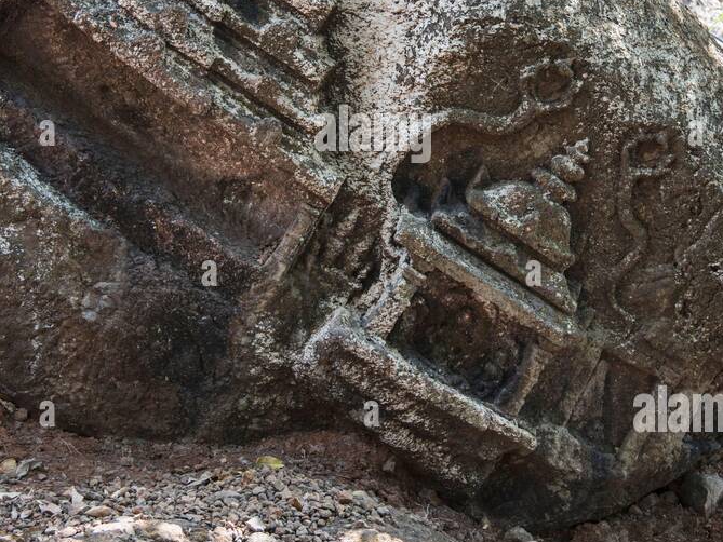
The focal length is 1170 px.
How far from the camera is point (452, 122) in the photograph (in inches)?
191

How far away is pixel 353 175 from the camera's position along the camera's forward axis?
4.89 m

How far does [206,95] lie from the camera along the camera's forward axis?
469cm

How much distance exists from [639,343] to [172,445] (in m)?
2.03

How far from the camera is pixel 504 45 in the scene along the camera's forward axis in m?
4.77

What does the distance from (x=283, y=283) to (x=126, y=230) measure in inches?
27.3

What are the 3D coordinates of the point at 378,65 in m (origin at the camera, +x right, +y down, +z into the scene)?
(0.07, -0.88, 4.97)

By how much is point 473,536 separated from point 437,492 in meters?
0.24

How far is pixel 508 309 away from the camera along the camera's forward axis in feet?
15.8

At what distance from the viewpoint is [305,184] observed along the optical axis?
4.76 meters

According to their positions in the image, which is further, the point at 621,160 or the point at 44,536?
the point at 621,160

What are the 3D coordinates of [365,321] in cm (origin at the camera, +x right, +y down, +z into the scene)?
(2, 20, 479)

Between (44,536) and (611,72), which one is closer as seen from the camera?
(44,536)

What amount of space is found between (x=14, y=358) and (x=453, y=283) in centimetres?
181

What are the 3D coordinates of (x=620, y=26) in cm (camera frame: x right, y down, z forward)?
(110, -104, 489)

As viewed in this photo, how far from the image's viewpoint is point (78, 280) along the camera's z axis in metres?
4.72

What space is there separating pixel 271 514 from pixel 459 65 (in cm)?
195

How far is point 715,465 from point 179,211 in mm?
2910

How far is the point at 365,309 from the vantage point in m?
4.85

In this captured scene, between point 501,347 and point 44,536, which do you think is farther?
point 501,347

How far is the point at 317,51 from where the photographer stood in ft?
16.0
